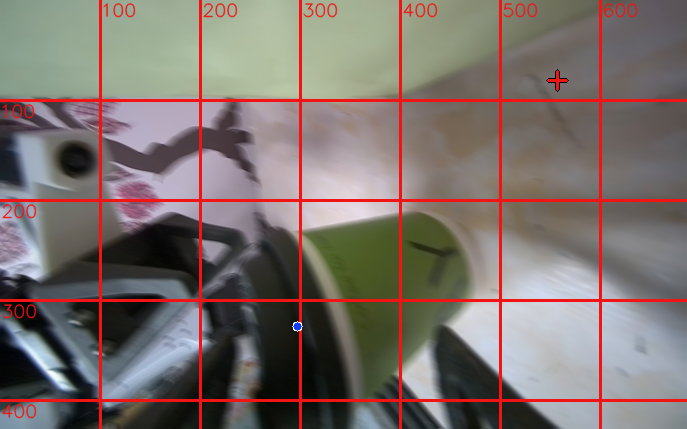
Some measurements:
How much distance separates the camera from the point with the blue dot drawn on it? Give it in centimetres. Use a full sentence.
Measured from the camera, the point with the blue dot drawn on it is 8.1 cm away.
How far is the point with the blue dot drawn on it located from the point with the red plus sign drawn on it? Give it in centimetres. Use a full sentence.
The estimated distance from the point with the red plus sign drawn on it to the point with the blue dot drawn on it is 13.3 cm.
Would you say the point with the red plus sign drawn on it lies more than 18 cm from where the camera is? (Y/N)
N
